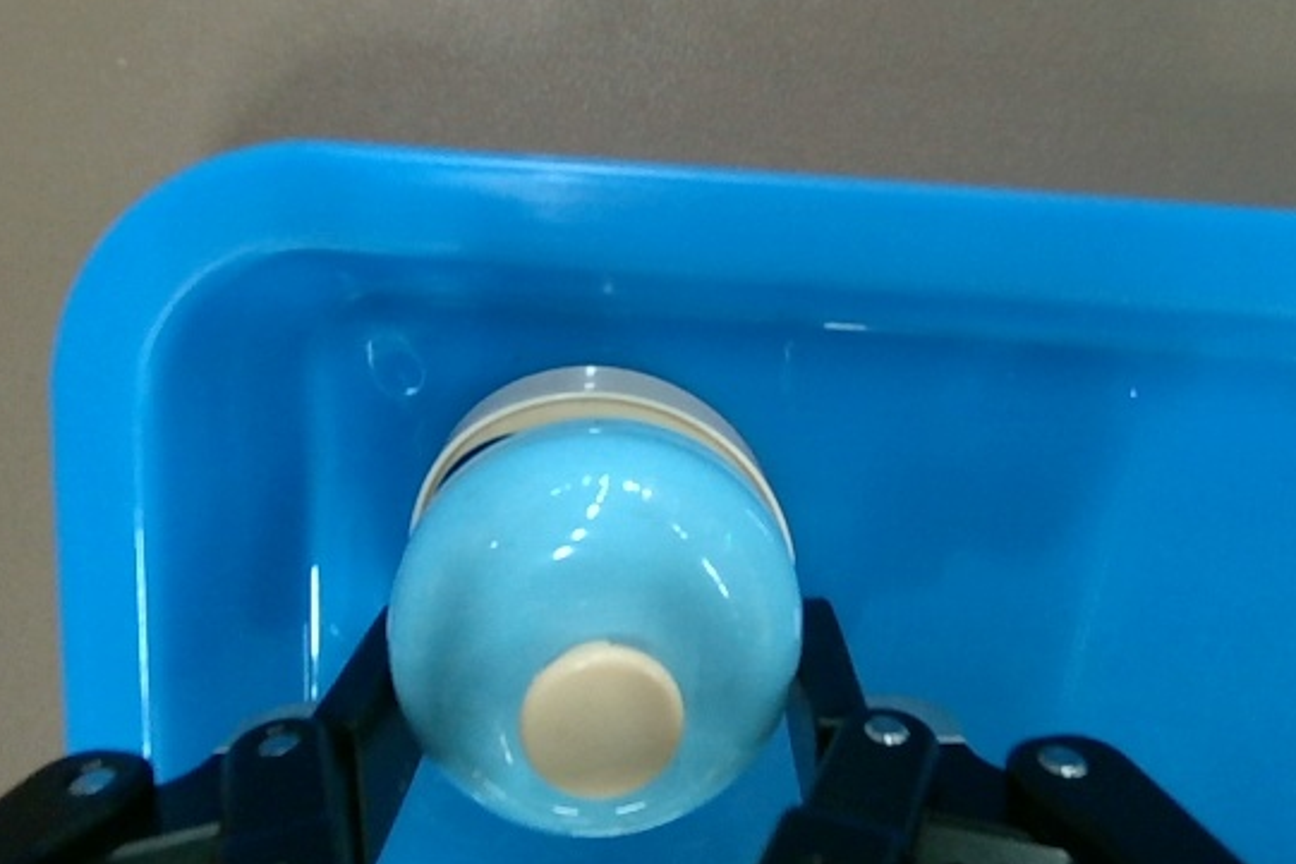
Would you mind estimating how wide the cream button located at column 604, row 704 is (millimetres)?
Answer:
20 mm
If I'm looking through this camera, how far away is the cream button located at column 604, row 704 (millimetres)?
Answer:
111 mm
